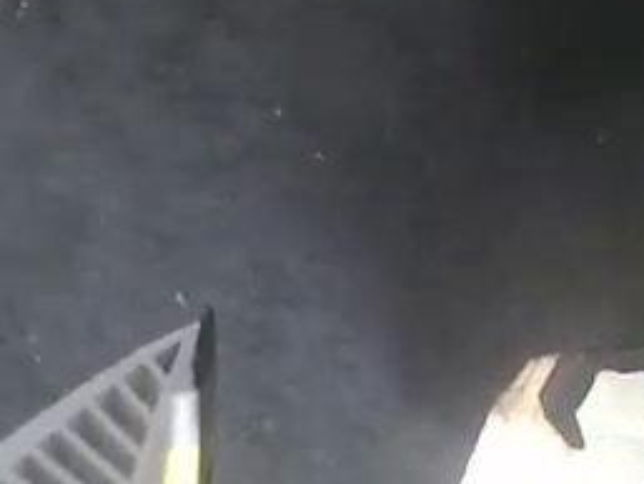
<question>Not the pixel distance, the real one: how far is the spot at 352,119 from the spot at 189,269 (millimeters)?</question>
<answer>Approx. 38 millimeters.</answer>
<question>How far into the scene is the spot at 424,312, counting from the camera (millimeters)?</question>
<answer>Approx. 190 millimeters.</answer>
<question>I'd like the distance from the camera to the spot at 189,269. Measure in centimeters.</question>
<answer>Approx. 18.9 centimeters.</answer>
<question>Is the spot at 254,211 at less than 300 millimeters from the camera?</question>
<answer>Yes.</answer>
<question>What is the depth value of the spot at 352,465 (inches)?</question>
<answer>Approx. 7.9 inches.</answer>
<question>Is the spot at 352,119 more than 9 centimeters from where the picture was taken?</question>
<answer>Yes.</answer>
